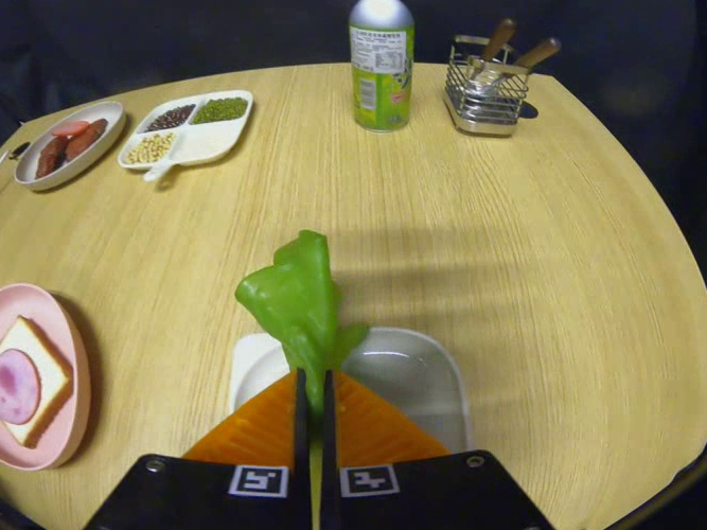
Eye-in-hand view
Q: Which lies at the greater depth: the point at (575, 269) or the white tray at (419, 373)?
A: the point at (575, 269)
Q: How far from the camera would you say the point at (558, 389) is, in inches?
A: roughly 7.8 inches
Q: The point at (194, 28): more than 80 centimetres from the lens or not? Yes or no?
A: no
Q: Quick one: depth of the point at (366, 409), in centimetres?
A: roughly 11.5 centimetres
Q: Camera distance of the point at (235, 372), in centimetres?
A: roughly 21.0 centimetres
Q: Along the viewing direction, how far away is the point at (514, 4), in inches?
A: roughly 14.9 inches
